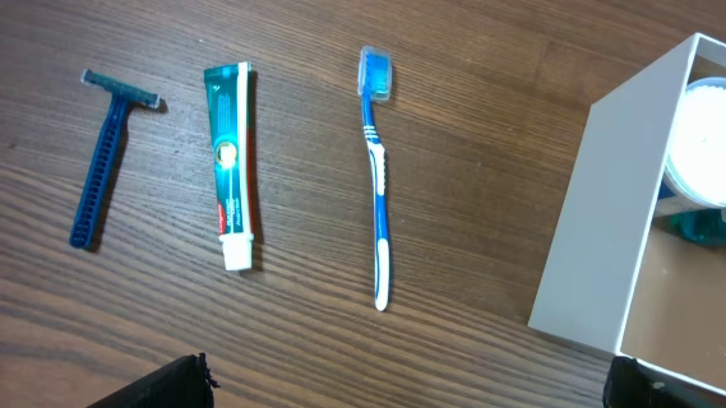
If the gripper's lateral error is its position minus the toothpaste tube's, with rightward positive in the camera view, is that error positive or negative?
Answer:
positive
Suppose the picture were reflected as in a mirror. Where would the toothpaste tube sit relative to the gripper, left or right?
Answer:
right
